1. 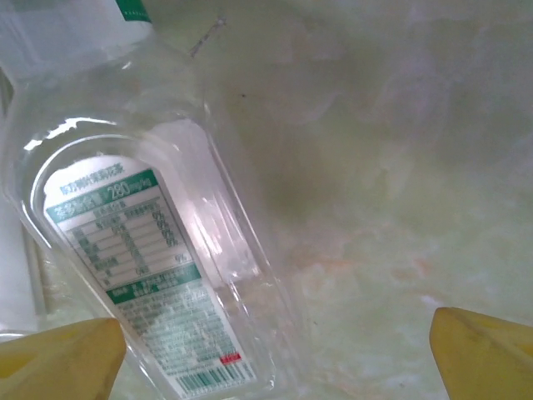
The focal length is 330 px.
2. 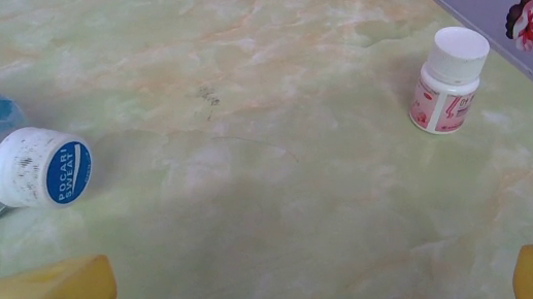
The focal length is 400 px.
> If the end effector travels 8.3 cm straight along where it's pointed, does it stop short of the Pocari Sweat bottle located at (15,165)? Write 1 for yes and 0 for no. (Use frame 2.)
0
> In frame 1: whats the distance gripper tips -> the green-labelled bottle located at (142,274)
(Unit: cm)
4.0 cm.
